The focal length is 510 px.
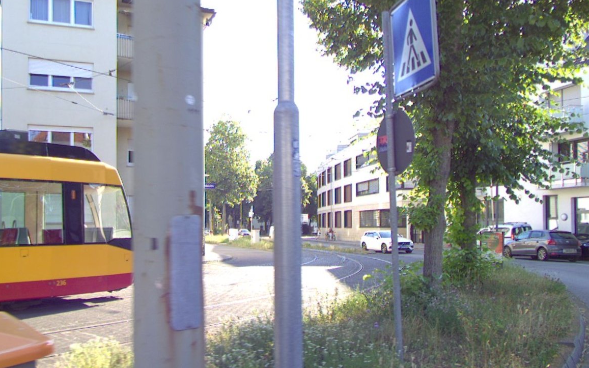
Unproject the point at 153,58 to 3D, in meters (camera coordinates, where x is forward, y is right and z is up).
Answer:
(2.19, -0.62, 0.54)

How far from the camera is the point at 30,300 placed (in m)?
9.23

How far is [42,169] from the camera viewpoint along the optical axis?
9.38m

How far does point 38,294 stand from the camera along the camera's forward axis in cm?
905

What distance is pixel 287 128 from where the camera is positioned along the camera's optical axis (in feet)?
9.33

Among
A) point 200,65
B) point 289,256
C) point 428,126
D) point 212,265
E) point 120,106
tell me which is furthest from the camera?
point 289,256

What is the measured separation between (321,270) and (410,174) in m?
11.3

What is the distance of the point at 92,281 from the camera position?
10.0 meters

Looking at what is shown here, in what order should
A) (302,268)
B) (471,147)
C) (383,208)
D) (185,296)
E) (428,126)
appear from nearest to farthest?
(428,126), (185,296), (471,147), (302,268), (383,208)

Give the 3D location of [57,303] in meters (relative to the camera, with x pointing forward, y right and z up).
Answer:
(10.15, -5.09, -2.46)

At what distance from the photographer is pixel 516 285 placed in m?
10.8

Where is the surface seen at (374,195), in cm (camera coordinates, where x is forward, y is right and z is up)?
(5473, 809, -121)

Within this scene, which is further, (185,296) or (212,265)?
(212,265)

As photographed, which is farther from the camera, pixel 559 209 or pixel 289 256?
pixel 559 209

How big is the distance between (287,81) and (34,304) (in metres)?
9.30

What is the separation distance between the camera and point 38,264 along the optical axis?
9.12 meters

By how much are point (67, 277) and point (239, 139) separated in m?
61.9

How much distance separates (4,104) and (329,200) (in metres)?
54.5

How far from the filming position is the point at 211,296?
445 inches

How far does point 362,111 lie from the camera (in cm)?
887

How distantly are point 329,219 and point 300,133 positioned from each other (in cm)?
6962

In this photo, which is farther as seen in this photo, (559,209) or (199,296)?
(559,209)

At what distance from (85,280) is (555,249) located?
21499mm
